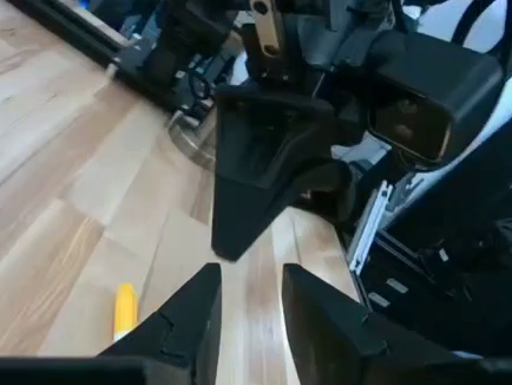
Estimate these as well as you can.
Compared with the jaws, the yellow-capped marker located at [126, 305] is off to the left.
In the gripper's forward direction, the gap from the tips to the yellow-capped marker located at [126, 305] measures 4 inches.
